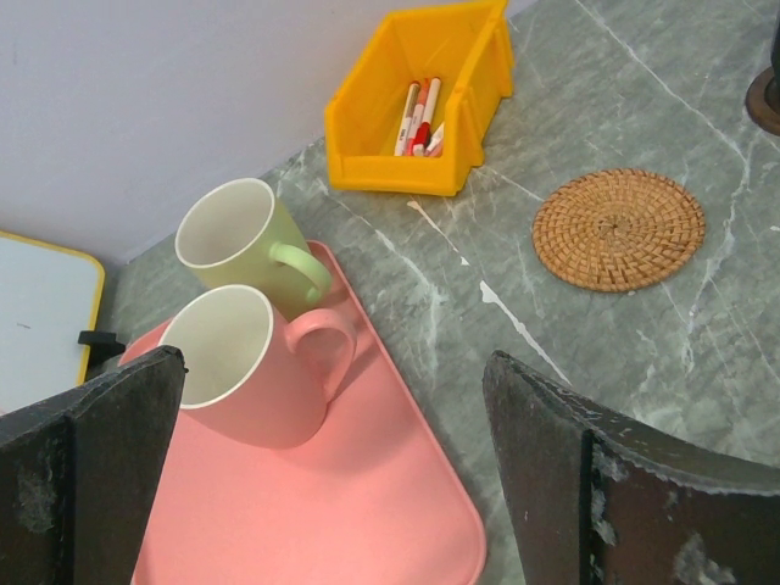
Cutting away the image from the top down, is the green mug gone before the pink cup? Yes
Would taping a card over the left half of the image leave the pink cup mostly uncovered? No
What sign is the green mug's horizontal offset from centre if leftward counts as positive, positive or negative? Positive
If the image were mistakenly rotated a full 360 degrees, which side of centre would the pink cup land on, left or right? Left
